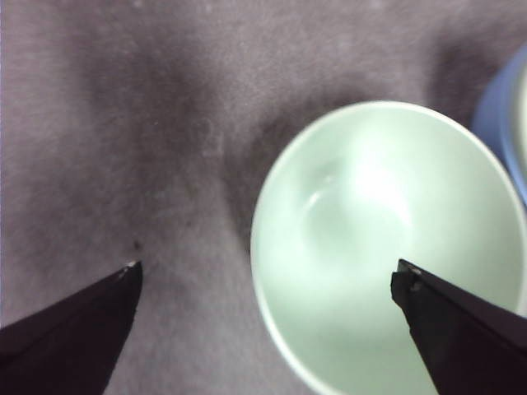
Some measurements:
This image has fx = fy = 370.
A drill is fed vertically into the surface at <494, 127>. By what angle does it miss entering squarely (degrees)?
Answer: 72
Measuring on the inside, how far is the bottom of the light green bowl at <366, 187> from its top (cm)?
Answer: 5.1
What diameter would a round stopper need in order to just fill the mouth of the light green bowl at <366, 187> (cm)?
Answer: 13.0
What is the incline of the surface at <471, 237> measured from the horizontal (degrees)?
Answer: 59
